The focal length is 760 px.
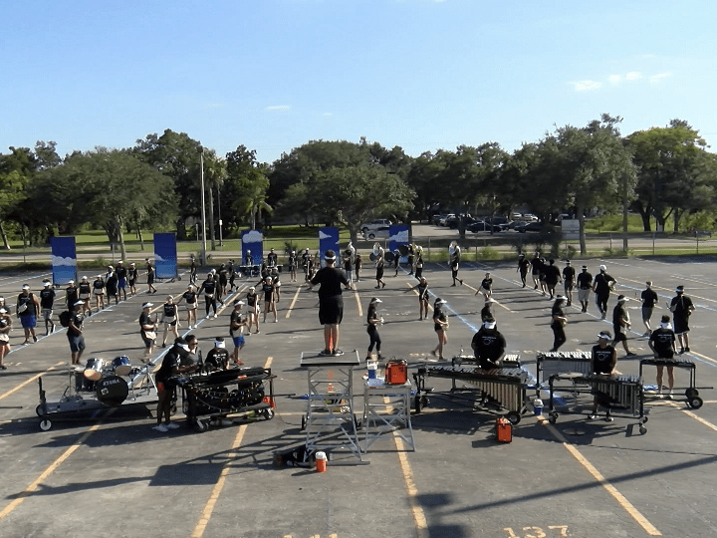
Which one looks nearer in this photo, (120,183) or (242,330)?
(242,330)

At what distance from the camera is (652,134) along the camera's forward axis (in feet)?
260

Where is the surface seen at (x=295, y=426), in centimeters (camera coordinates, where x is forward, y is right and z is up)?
(1277, -107, -266)

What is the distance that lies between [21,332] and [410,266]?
21.9 m

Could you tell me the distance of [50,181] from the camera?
63.8 m

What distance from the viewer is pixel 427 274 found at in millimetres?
40433

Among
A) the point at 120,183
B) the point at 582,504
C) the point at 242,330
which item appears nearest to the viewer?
the point at 582,504

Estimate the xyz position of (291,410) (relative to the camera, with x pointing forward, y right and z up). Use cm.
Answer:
(1378, -122, -258)

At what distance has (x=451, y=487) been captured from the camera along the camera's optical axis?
32.3 feet

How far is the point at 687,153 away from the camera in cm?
7605

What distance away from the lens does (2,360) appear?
18.4 metres

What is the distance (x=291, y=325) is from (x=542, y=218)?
157 ft

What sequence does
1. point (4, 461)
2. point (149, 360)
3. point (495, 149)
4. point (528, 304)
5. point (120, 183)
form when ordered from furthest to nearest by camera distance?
1. point (495, 149)
2. point (120, 183)
3. point (528, 304)
4. point (149, 360)
5. point (4, 461)

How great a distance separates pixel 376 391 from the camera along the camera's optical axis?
13217 mm

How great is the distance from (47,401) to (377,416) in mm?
6725

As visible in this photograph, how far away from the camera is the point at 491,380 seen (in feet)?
42.3

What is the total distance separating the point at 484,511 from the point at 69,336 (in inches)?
470

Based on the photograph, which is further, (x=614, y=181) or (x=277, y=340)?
(x=614, y=181)

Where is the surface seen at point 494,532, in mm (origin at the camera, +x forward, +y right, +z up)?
(8405, 1501, -2910)

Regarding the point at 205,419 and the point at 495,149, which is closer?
the point at 205,419

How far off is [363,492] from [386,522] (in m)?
1.01

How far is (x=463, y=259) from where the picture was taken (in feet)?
159

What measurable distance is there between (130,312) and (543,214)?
41.8 metres
